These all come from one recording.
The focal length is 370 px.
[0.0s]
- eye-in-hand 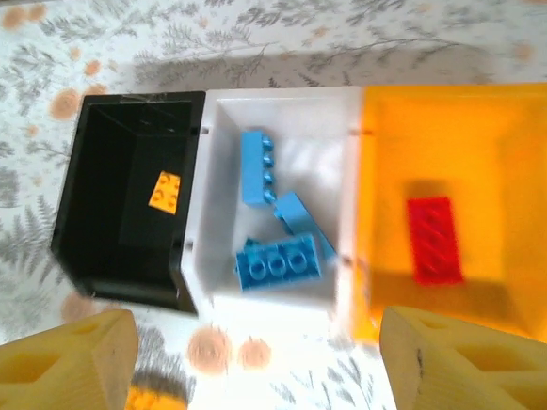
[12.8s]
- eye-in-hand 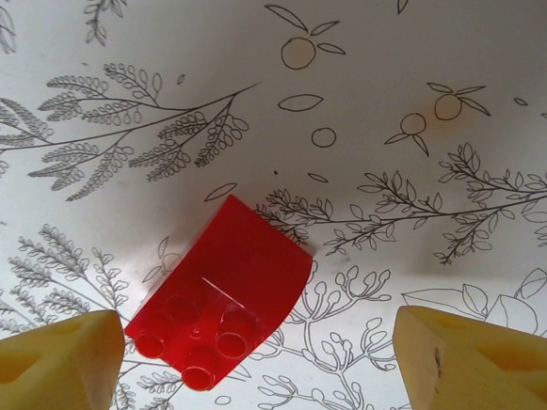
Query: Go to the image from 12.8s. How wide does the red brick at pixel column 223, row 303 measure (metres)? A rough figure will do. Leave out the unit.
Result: 0.03
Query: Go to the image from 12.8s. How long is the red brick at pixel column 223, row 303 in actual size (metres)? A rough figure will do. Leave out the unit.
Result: 0.05
